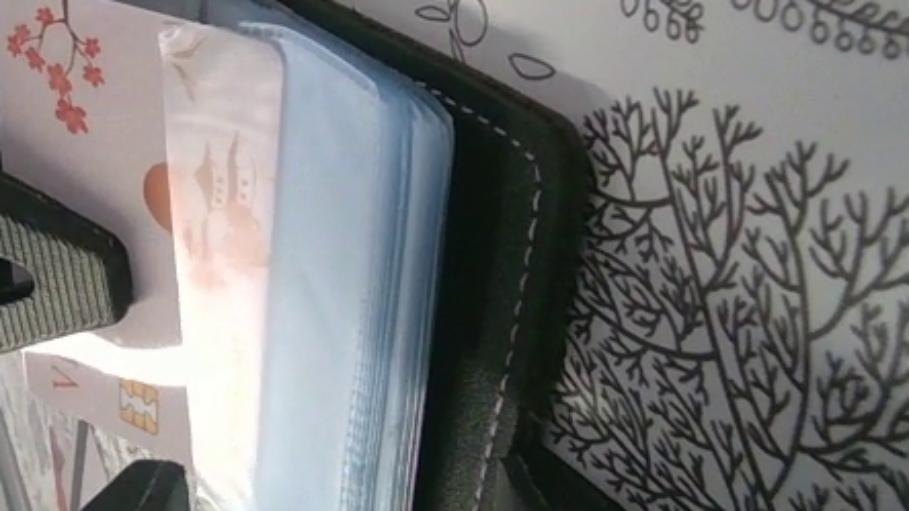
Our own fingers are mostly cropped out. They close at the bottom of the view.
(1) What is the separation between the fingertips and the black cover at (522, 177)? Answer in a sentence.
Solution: The distance separating the black cover at (522, 177) from the fingertips is 1.6 inches.
